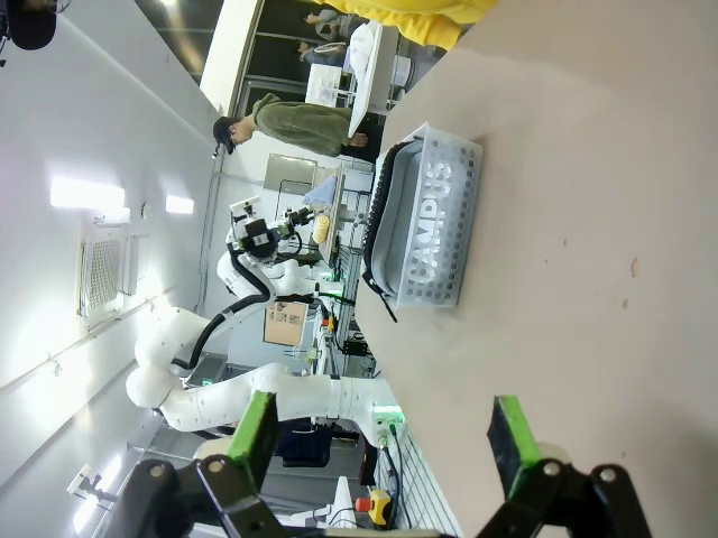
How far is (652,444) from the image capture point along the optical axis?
0.179 m

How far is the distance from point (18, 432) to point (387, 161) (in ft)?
10.921

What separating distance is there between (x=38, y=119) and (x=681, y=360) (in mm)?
3711

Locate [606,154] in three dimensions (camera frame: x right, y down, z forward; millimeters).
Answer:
(179, -90, 241)

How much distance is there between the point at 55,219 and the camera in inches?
109.56

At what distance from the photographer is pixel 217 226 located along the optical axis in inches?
225.69

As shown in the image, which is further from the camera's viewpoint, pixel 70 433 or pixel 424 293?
pixel 70 433

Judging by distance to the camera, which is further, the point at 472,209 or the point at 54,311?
the point at 54,311

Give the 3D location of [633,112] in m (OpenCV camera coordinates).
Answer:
(0.182, -0.110, 0.205)

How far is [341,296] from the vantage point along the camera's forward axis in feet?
7.857

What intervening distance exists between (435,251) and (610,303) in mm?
232

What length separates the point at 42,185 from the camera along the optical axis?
2.563m

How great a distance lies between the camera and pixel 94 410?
330.2 centimetres

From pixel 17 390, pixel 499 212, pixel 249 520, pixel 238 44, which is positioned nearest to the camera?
pixel 249 520

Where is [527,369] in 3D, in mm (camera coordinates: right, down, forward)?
(166, 83, 359)

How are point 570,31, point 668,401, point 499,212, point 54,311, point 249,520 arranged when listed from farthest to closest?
point 54,311
point 499,212
point 570,31
point 668,401
point 249,520

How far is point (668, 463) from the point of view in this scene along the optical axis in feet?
0.531

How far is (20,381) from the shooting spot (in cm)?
231.9

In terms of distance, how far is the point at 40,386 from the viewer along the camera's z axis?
2.535m

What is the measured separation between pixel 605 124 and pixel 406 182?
0.877ft

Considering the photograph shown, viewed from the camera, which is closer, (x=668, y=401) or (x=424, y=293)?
(x=668, y=401)

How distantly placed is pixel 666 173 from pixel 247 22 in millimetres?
5816

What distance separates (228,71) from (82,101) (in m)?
2.534
